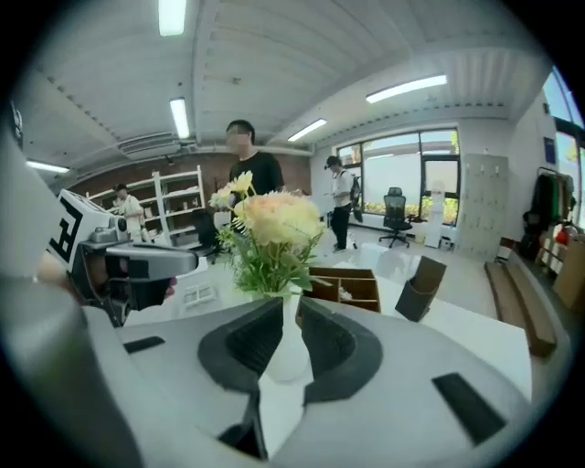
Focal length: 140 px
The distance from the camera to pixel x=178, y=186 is 114.0 in.
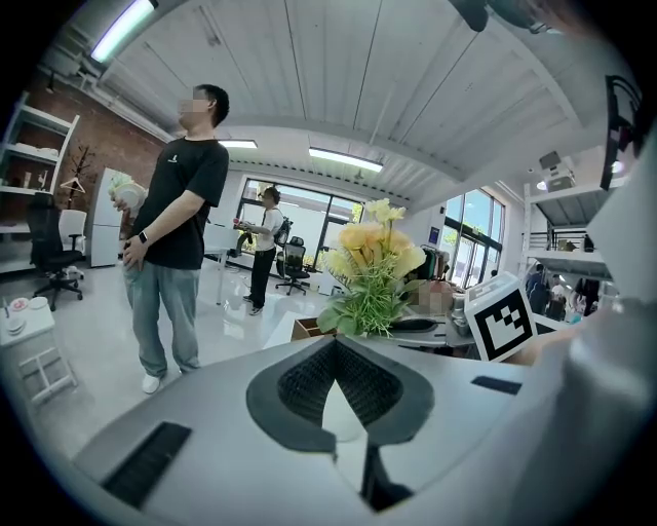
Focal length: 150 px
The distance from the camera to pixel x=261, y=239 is 74.2 in.
